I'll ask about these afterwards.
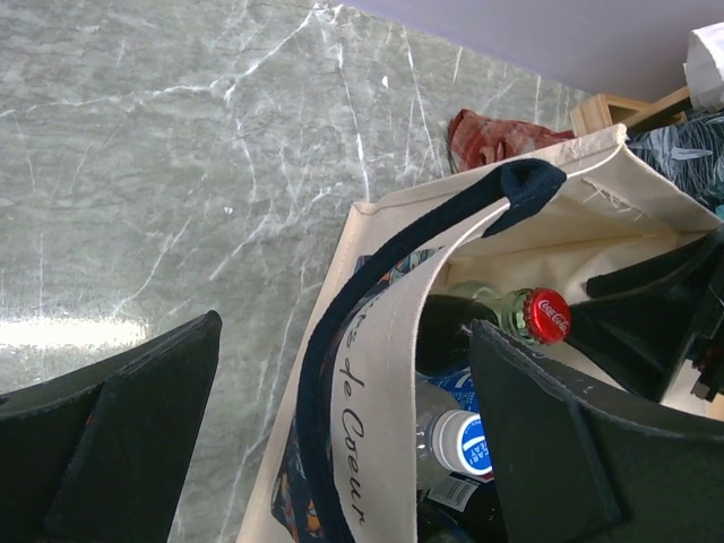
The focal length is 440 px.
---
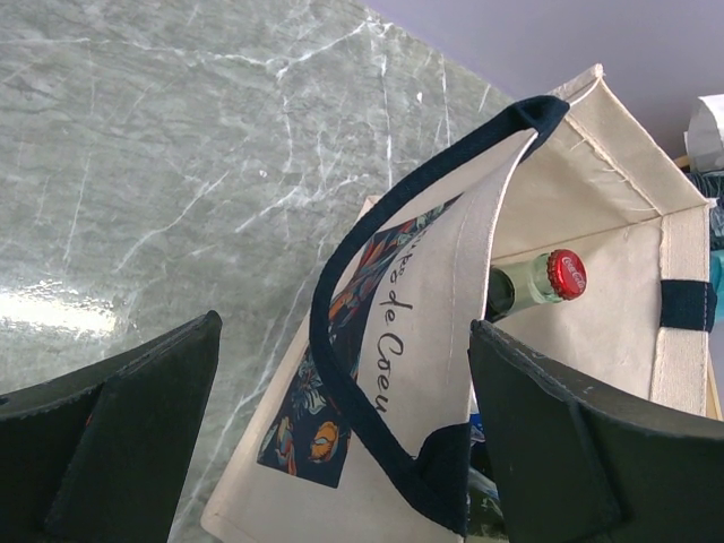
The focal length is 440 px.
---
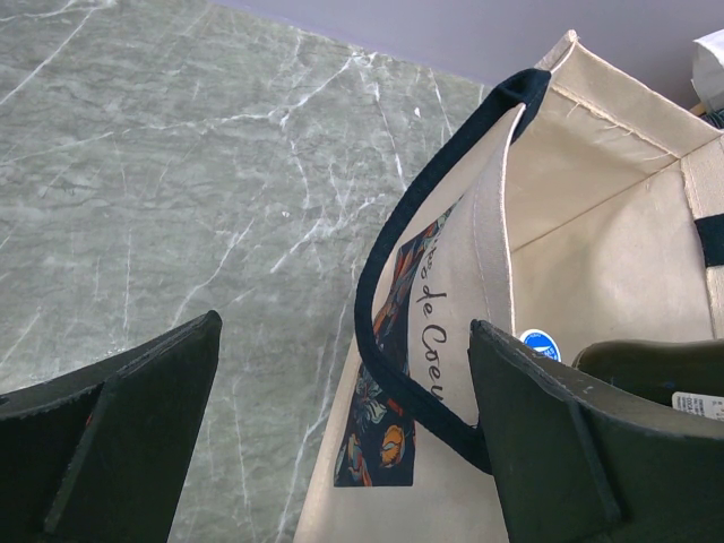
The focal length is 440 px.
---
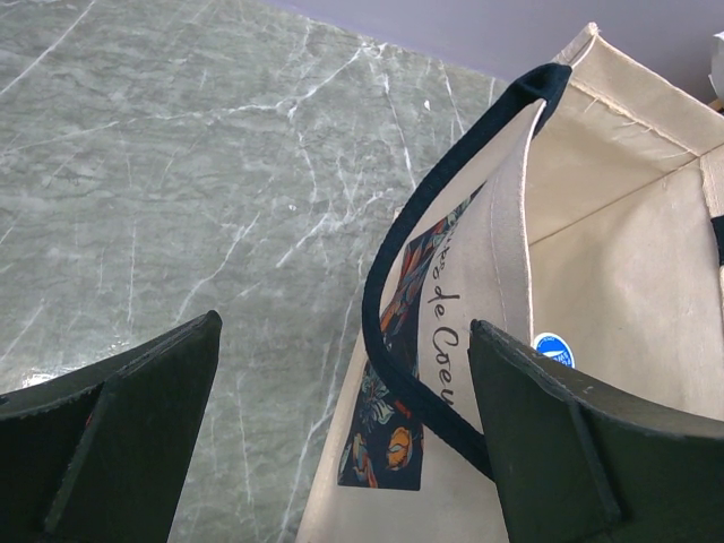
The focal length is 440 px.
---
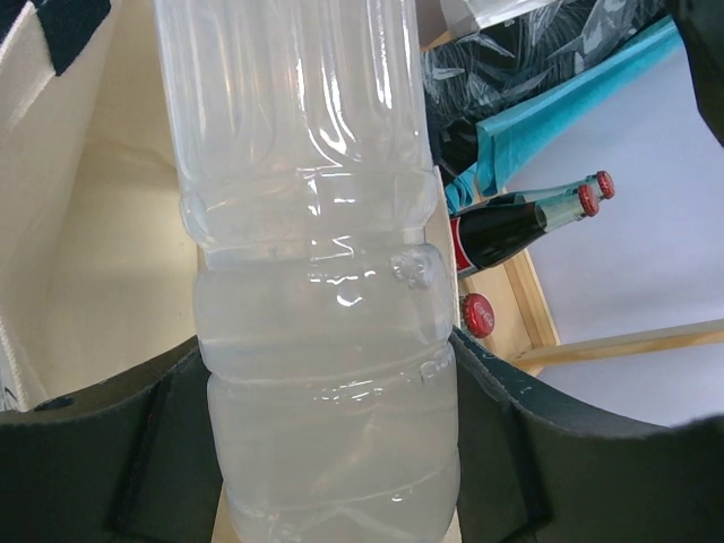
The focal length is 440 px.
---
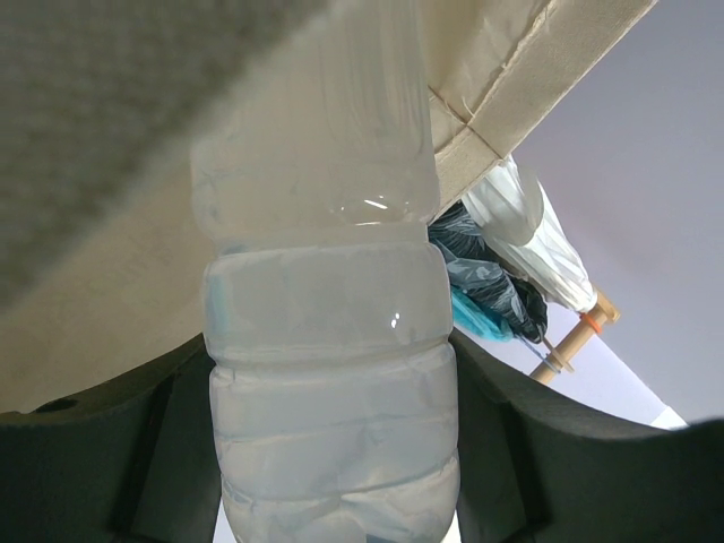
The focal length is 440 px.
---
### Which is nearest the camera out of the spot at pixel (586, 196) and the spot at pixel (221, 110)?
spot at pixel (221, 110)

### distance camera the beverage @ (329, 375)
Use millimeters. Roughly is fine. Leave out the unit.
92

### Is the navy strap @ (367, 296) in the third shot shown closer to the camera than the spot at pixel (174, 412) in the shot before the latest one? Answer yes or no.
no

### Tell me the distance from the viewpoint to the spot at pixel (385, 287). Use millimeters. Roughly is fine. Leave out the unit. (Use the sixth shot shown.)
95

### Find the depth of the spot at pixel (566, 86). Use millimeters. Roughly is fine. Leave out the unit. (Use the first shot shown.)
689

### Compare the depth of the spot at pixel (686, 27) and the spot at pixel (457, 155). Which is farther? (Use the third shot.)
spot at pixel (686, 27)

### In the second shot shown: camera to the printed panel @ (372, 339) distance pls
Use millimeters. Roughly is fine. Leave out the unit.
234

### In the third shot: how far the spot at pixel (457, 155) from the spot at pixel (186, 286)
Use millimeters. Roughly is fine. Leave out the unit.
253

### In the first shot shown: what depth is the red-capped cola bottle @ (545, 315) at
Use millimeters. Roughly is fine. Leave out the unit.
209

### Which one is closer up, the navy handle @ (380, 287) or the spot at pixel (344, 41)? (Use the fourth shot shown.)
navy handle @ (380, 287)

